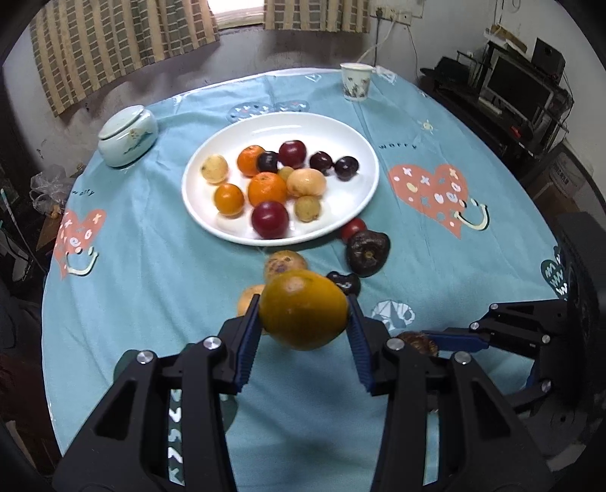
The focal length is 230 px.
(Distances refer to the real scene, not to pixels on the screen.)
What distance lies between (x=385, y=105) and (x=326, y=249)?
15.52 inches

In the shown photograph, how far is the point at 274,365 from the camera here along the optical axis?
0.185 meters

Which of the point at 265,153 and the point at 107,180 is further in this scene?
the point at 107,180

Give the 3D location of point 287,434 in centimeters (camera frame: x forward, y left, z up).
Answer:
(14.9, 1.4, -16.7)

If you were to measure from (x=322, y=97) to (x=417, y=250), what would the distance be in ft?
1.272

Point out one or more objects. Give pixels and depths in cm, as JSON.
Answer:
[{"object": "worktop", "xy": [152, 284], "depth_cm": 22.0}, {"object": "round orange-yellow citrus fruit", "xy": [303, 309], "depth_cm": 9.1}, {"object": "white oval plate", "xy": [352, 212], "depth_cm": 22.8}]

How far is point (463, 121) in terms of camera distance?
0.819m

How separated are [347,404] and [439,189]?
30.5 cm

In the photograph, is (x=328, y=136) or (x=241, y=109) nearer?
(x=328, y=136)

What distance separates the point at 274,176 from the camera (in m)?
0.248

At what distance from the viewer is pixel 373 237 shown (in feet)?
0.713

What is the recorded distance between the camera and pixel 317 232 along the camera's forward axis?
0.217 metres

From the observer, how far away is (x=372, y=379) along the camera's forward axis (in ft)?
0.211

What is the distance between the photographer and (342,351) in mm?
193

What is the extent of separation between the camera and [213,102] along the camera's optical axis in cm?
43.9

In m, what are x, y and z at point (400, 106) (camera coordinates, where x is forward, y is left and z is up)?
(0.429, -0.218, 0.300)

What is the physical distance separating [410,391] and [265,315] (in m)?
0.066

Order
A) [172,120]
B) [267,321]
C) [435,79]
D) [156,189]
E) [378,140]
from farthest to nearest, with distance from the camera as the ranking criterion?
[435,79] → [172,120] → [378,140] → [156,189] → [267,321]
